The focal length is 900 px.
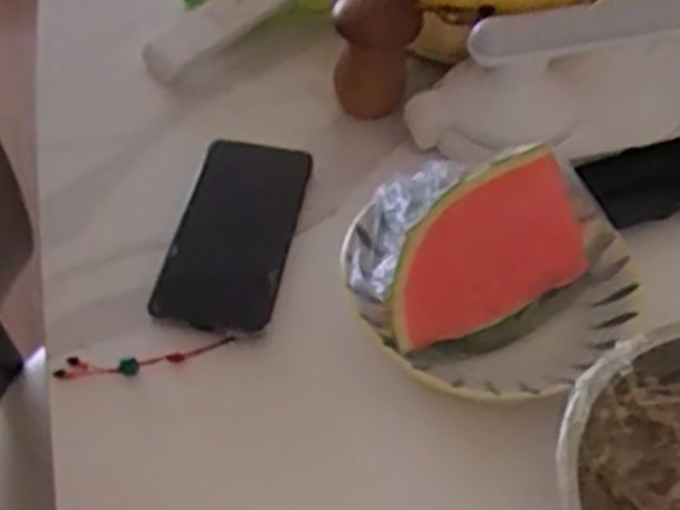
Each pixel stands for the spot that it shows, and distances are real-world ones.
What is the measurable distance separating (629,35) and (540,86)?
0.074 metres

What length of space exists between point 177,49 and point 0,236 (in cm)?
47.5

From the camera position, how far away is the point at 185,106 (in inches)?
26.55

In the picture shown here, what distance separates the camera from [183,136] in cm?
65.3

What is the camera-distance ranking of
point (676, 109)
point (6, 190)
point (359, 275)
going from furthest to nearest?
point (6, 190)
point (676, 109)
point (359, 275)

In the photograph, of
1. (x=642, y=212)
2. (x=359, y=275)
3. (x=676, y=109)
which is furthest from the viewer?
(x=676, y=109)

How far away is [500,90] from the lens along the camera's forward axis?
0.619 metres

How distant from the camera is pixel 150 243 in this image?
58.6 centimetres

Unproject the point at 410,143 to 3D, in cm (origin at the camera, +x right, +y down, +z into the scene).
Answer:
(4.8, -7.7, 63.9)

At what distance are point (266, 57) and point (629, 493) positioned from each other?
423 mm

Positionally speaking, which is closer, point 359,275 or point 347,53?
point 359,275

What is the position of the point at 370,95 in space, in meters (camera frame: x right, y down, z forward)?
(0.021, -0.116, 0.667)

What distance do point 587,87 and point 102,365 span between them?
1.229 ft

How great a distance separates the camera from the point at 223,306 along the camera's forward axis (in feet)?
1.785

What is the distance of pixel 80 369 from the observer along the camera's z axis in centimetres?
52.0

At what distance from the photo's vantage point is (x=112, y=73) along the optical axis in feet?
2.291

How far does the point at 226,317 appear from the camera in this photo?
1.774 feet

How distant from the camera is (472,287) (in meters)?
0.510

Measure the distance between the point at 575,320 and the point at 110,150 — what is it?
34.9cm

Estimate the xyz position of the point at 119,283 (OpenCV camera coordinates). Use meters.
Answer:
(-0.141, 0.018, 0.567)

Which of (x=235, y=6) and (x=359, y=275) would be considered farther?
(x=235, y=6)

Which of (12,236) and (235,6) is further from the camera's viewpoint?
(12,236)

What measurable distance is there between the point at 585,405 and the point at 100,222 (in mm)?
336
